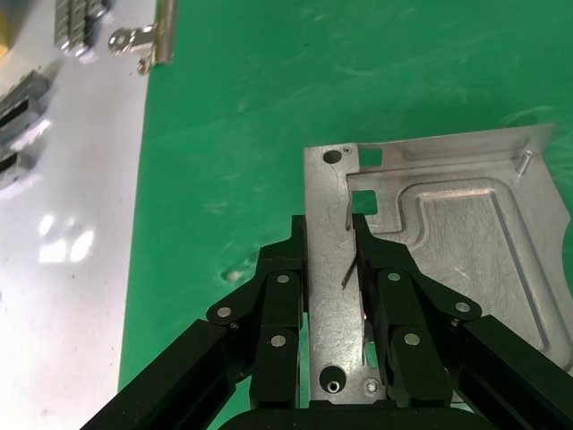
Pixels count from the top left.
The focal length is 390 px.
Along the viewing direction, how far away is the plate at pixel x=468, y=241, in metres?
about 0.171m

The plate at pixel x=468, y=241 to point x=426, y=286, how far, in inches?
about 2.8in

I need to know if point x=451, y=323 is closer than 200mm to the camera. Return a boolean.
true

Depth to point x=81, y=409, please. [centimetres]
about 38.1cm

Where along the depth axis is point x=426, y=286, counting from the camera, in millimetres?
about 113mm

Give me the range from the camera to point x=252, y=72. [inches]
about 10.5in

